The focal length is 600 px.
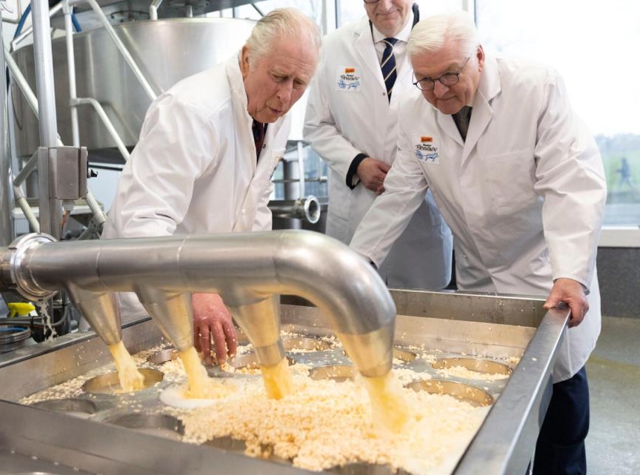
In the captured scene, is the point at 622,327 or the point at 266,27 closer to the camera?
the point at 266,27

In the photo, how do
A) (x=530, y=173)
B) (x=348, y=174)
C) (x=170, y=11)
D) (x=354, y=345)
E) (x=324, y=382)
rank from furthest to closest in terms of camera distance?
1. (x=170, y=11)
2. (x=348, y=174)
3. (x=530, y=173)
4. (x=324, y=382)
5. (x=354, y=345)

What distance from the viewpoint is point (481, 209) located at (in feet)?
5.67

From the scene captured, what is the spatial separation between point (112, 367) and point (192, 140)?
1.68 ft

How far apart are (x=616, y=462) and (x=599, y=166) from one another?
1.26 m

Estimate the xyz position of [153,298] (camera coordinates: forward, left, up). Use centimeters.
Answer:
(72, 20, -7)

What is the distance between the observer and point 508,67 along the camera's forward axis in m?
1.69

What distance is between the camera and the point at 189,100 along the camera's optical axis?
137 cm

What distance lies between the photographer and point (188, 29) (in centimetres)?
273

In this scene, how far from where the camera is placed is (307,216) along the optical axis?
283 centimetres

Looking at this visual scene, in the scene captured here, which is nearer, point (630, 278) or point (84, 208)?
point (84, 208)

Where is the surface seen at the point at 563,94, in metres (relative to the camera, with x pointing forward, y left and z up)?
(1.63, -0.66, 0.39)

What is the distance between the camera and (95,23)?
336 cm

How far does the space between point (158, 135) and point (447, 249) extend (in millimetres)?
1419

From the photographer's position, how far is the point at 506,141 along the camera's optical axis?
65.9 inches

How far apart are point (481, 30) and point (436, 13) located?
3.22 m

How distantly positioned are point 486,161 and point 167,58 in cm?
168

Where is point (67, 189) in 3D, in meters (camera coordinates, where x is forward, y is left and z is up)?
(1.03, 0.43, 0.08)

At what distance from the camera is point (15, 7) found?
107 inches

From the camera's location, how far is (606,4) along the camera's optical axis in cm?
417

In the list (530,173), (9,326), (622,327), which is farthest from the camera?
(622,327)

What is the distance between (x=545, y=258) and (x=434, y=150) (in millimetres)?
455

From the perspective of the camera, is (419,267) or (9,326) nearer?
(9,326)
